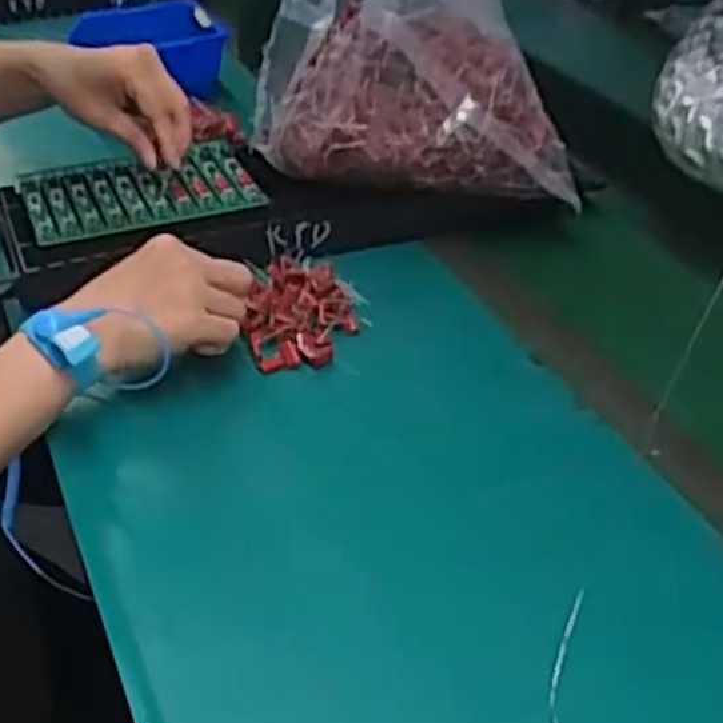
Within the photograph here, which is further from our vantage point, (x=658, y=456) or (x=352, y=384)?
(x=352, y=384)

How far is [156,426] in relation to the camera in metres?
0.573

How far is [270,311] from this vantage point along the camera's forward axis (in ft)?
2.093

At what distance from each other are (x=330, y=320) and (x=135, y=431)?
0.491 ft

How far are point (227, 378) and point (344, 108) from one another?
225mm

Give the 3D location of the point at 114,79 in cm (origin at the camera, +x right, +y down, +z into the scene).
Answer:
(-17.1, -18.9, 69.2)

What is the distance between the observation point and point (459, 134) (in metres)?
0.714

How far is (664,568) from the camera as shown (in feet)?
1.588

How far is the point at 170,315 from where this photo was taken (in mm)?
563

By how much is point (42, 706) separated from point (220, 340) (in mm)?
323

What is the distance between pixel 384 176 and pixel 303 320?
0.141m

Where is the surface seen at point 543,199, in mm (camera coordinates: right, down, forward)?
(124, -111, 772)

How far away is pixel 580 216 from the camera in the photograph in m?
0.782

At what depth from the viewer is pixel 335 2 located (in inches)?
30.09

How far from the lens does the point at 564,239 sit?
2.546ft

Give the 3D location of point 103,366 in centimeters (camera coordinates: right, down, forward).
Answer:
(-14.6, 0.3, 55.1)

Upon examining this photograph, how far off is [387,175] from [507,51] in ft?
0.377

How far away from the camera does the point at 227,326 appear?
0.587 metres

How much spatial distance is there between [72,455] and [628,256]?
0.424 metres
